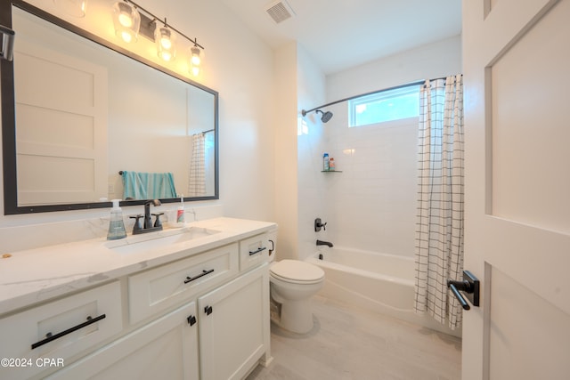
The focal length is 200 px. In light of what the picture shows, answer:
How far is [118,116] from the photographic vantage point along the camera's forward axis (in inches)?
43.2

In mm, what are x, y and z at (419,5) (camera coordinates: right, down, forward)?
(1104, -1508, 1663)

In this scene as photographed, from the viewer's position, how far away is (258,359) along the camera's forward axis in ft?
4.24

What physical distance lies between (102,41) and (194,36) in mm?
612

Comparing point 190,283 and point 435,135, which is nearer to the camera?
point 190,283

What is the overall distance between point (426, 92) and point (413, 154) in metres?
0.69

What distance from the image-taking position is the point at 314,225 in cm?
244

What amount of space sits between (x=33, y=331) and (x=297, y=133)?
1985 millimetres

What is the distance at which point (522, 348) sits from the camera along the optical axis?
0.41 meters

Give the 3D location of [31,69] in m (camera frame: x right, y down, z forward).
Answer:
(-1.05, -0.50, 0.84)

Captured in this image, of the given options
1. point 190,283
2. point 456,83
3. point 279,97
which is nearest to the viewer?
point 190,283

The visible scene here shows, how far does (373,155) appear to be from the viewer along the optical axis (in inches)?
96.4

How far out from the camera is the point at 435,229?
1.66m

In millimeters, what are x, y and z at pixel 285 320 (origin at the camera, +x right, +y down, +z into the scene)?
(4, 1062, 1649)

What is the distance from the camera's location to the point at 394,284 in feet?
5.89

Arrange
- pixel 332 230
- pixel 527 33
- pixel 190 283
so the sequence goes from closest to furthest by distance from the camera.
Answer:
pixel 527 33, pixel 190 283, pixel 332 230

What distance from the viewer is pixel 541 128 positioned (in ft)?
1.20

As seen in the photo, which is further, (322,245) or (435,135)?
(322,245)

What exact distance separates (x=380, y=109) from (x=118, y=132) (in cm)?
255

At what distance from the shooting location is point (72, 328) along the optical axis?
553 millimetres

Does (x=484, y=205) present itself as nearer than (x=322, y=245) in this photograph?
Yes

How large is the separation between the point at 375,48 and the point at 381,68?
10.6 inches

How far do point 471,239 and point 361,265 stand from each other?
6.71 ft
